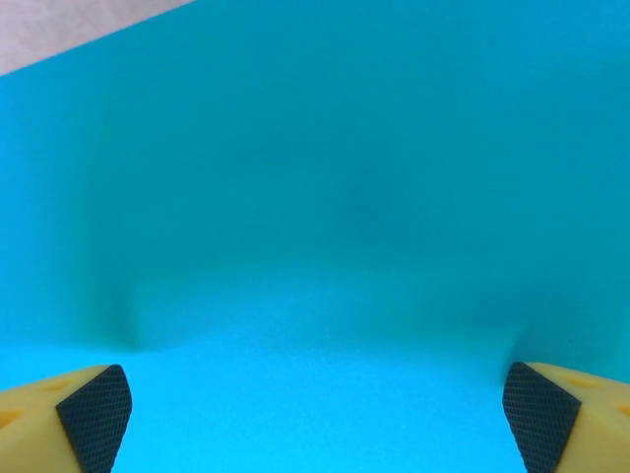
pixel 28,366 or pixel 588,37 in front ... Pixel 588,37
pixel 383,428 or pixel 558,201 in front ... Pixel 558,201
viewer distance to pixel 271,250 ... 8.9 centimetres
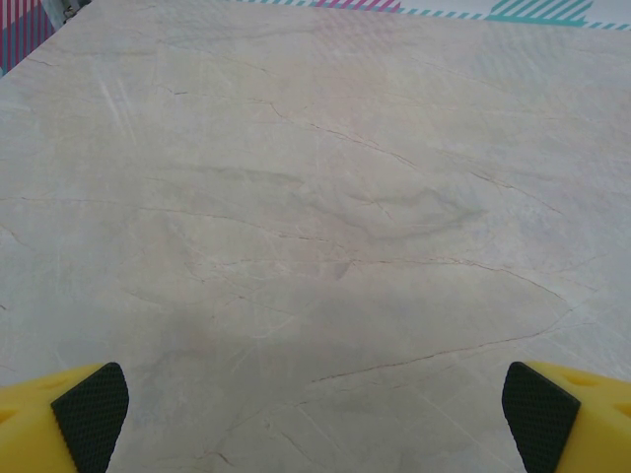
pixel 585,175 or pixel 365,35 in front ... Pixel 585,175
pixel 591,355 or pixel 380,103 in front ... Pixel 591,355
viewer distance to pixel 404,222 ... 19.8 centimetres
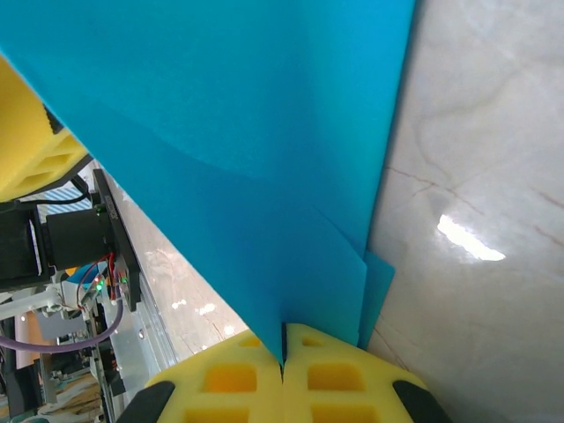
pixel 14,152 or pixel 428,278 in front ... Pixel 428,278
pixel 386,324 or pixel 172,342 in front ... Pixel 386,324
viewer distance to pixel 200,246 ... 6.4 centimetres
